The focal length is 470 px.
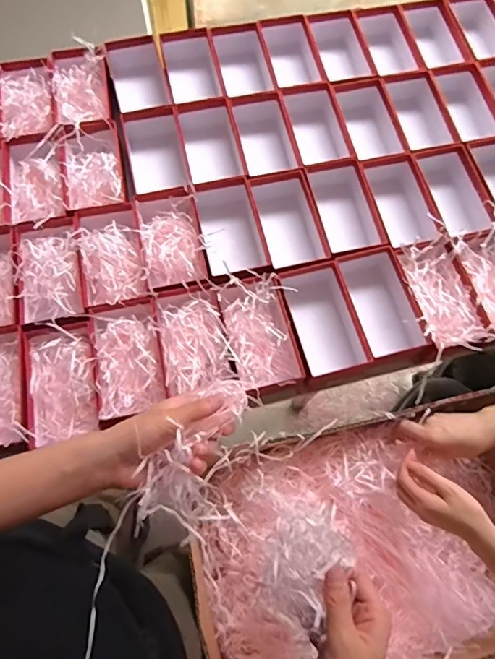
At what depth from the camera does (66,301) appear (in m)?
0.660

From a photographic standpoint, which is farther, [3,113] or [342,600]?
[3,113]

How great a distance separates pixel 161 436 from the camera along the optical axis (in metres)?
0.388

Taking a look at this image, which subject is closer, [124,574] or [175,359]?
[124,574]

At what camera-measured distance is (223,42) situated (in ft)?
2.696

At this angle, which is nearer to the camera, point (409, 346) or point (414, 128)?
point (409, 346)

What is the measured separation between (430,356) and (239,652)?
0.476 meters

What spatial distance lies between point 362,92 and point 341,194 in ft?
0.653

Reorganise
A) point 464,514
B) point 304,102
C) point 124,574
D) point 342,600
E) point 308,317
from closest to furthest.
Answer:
point 342,600, point 124,574, point 464,514, point 308,317, point 304,102

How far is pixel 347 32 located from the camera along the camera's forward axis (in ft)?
2.870

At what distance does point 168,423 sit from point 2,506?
0.454 feet

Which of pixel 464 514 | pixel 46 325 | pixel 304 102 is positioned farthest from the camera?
pixel 304 102

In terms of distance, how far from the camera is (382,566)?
0.641 metres

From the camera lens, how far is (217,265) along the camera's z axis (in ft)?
2.191

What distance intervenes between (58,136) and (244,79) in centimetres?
35.7

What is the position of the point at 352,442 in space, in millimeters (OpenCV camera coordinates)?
(154, 166, 682)

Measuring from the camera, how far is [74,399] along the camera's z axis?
1.974 ft

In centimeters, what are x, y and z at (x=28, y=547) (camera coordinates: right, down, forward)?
(-18.4, 18.3, 39.1)

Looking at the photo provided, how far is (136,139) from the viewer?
0.781m

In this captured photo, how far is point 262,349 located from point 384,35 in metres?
0.664

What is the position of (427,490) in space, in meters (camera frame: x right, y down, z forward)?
(0.226, 0.202, 0.584)

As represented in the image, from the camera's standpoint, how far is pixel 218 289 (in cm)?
65.2

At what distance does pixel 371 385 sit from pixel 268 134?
2.823ft
